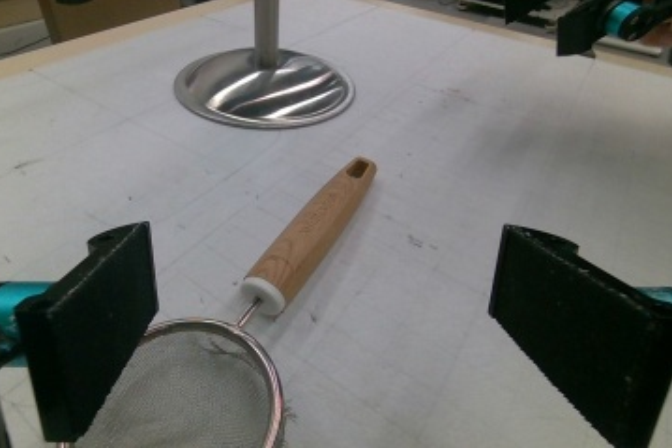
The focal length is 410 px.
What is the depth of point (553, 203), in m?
0.24
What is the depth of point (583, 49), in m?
0.22
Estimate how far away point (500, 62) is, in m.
0.41
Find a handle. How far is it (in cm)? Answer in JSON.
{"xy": [277, 274], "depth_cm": 16.7}
